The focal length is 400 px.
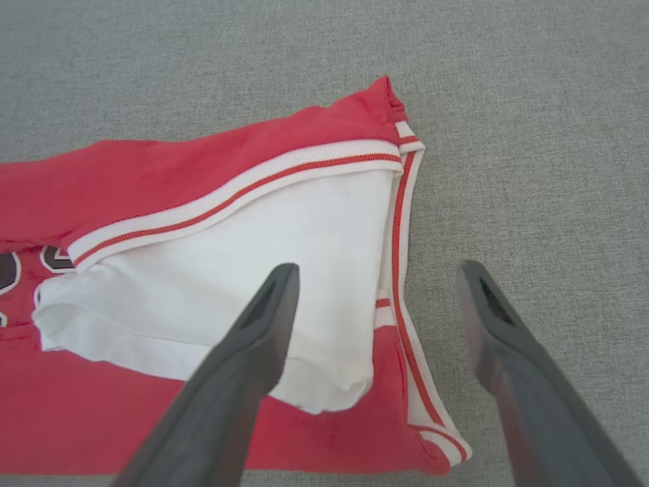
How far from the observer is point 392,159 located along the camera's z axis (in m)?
0.184

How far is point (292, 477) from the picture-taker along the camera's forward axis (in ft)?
0.566

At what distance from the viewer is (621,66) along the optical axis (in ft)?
0.671

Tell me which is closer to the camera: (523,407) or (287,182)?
(523,407)

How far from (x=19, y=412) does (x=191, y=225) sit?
12.6cm

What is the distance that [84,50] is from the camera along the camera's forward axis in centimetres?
30.2

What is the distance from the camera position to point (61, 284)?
196mm

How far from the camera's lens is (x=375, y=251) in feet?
0.563

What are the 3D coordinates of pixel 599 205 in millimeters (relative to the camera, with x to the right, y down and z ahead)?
(135, -20, 176)

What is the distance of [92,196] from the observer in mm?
215

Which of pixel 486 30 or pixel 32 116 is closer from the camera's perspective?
pixel 486 30

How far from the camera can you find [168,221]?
203mm

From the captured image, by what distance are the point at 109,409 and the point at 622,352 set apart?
9.42 inches

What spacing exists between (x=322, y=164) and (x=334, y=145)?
0.011 meters

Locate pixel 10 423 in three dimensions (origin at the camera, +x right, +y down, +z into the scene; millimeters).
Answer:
(-152, 88, 207)

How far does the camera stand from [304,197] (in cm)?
18.9

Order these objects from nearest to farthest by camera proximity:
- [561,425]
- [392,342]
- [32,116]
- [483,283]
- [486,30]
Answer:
[561,425], [483,283], [392,342], [486,30], [32,116]

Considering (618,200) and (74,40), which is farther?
(74,40)

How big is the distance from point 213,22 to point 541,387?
0.301m

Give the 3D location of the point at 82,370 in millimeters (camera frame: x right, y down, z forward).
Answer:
(-118, 63, 209)

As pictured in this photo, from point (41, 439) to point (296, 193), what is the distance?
6.65 inches

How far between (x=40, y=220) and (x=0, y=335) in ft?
0.211

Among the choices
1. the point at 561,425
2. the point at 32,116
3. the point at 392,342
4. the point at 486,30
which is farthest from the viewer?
the point at 32,116
